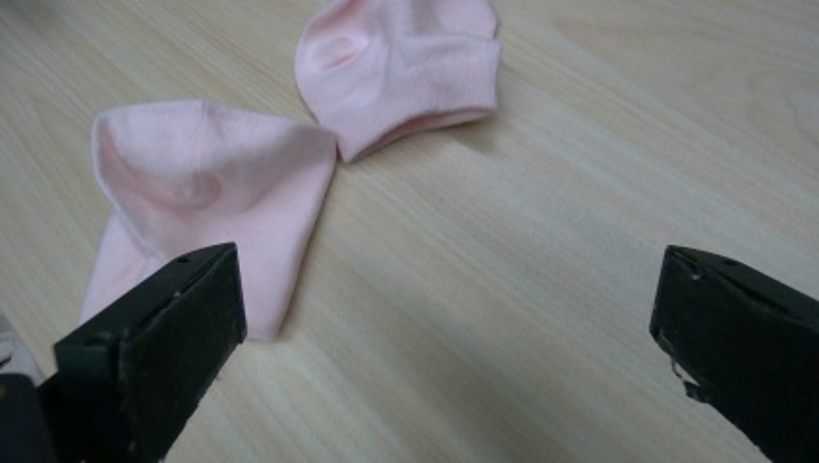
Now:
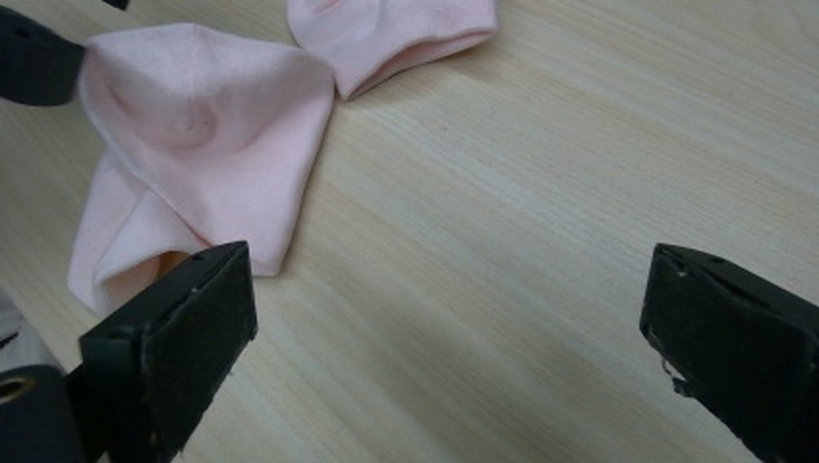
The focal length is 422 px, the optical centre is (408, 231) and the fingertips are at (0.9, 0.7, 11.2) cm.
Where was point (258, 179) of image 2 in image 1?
[260, 242]
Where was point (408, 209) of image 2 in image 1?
[402, 280]
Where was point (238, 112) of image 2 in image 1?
[242, 182]
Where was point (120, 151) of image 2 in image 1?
[129, 220]
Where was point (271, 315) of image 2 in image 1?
[267, 377]
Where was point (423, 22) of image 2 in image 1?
[426, 96]
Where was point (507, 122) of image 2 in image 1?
[502, 197]
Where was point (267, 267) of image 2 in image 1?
[265, 333]
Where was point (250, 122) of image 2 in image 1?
[253, 189]
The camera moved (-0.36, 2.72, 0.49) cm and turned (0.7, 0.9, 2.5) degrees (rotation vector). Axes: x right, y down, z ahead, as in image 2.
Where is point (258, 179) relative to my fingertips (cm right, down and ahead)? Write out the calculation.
In image 1: (260, 242)
Lens distortion: small
Corrected for the turn = (260, 242) rotated by (-0.7, -0.9, -2.5) degrees = (253, 254)
Shift in y = 254 - 179 = 75 px
Pixels from centre = 254 - 231 = 23 px
Depth = (focal length × move down - pixels from centre × move ahead) / shift = (422 × 2.72 - 23 × 0.49) / 75 = (1147.84 - 11.27) / 75 = 1136.57 / 75 = 15.2 cm
Right of the camera = (x - centre x) × depth / focal length = (258 - 408) × 15.2 / 422 = -5.4 cm
Down from the camera = (y - centre y) × depth / focal length = (179 - 231) × 15.2 / 422 = -1.9 cm
Offset = (right, down, depth) - fingertips = (-5.4, -1.9, 15.2) - (0.9, 0.7, 11.2) = (-6.3, -2.6, 4.0) cm
Between the fingers? no
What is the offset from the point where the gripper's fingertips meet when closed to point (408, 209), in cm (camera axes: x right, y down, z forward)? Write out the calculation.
In image 1: (402, 280)
Lens distortion: small
Corrected for the turn = (402, 280) rotated by (-0.7, -0.9, -2.5) degrees = (398, 286)
Shift in y = 286 - 209 = 77 px
Pixels from centre = 286 - 231 = 55 px
Depth = (focal length × move down - pixels from centre × move ahead) / shift = (422 × 2.72 - 55 × 0.49) / 77 = (1147.84 - 26.95) / 77 = 1120.89 / 77 = 14.6 cm
Right of the camera = (x - centre x) × depth / focal length = (408 - 408) × 14.6 / 422 = 0.0 cm
Down from the camera = (y - centre y) × depth / focal length = (209 - 231) × 14.6 / 422 = -0.8 cm
Offset = (right, down, depth) - fingertips = (0.0, -0.8, 14.6) - (0.9, 0.7, 11.2) = (-0.9, -1.5, 3.4) cm
Between the fingers? no
